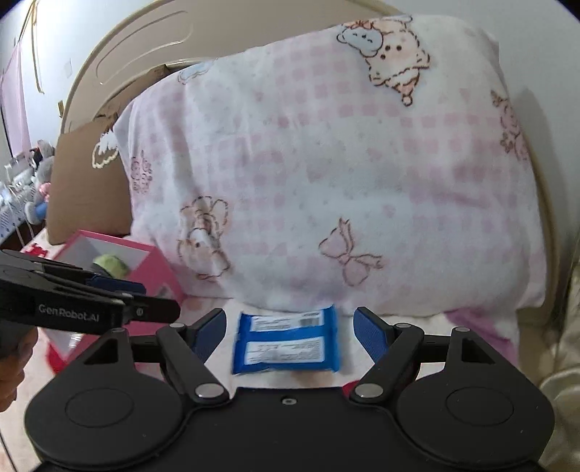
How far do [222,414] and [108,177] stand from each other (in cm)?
65.0

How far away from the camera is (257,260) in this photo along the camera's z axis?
0.349 metres

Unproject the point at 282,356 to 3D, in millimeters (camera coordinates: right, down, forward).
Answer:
(-7, 118, 289)

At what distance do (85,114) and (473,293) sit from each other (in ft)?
3.601

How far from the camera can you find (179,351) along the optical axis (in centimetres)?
7.4

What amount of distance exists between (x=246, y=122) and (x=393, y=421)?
1.159 ft

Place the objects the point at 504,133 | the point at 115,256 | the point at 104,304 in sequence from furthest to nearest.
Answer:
the point at 115,256 → the point at 504,133 → the point at 104,304

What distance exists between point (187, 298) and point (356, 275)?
10.56 inches

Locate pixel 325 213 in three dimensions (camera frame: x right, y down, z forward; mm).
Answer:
(42, -43, 306)

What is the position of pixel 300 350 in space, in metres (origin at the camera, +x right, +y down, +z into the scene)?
(0.013, 0.111, 0.288)

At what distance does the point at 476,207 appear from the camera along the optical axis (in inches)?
9.23

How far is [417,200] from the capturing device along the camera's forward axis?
26.2cm

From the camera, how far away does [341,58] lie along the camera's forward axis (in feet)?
0.851

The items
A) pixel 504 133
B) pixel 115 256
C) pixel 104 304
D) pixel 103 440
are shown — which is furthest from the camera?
pixel 115 256

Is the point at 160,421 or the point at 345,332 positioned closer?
the point at 160,421

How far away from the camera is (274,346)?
0.987 ft

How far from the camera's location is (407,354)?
0.074m

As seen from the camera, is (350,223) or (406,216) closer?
(406,216)

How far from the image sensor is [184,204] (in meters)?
0.377

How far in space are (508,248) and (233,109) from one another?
0.382 metres

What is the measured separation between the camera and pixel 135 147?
39.6 centimetres

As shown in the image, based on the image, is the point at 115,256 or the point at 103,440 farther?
the point at 115,256

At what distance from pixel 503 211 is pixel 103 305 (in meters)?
0.357
